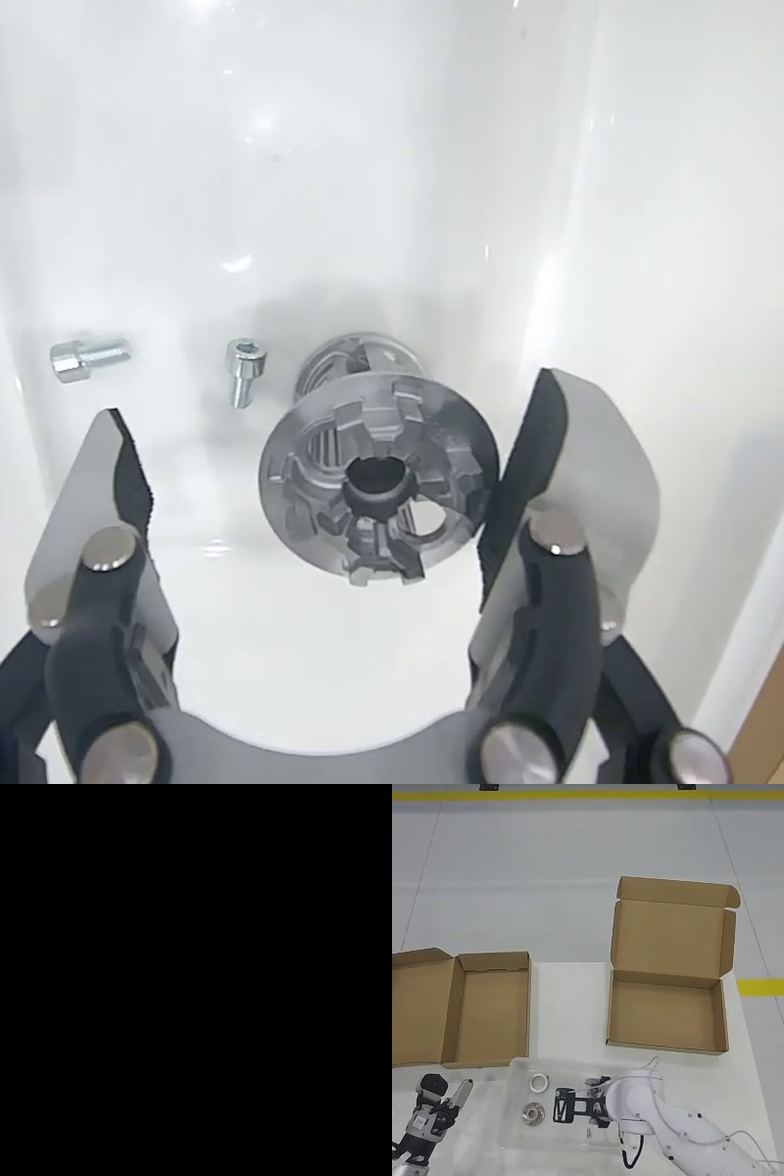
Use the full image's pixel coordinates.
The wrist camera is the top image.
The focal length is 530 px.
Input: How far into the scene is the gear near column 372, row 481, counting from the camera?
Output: Approx. 11.1cm
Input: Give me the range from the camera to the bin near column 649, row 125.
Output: Approx. 15.8cm
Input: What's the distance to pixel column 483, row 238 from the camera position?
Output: Approx. 16.5cm
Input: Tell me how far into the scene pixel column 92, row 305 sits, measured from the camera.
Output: Approx. 15.8cm
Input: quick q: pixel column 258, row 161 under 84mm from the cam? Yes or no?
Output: No
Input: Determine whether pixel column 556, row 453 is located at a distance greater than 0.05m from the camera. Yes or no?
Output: Yes
